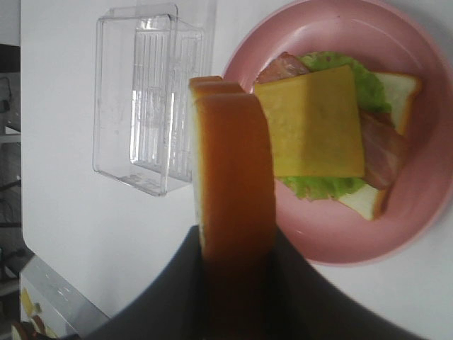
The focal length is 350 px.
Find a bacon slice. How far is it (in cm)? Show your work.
Pixel: (285, 66)
Edge pixels: (278, 57), (283, 79)
Span in pixels = sqrt((283 - 278)**2 + (79 - 57)**2) = 23 px
Physical span ~ 1.9 cm
Depth = focal length * physical span / span in pixels = 350 * 1.9 / 23 = 28.9 cm
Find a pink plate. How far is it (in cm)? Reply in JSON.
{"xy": [370, 31], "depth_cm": 26.8}
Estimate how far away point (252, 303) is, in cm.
9.1
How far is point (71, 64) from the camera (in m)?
0.572
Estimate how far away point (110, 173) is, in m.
0.444
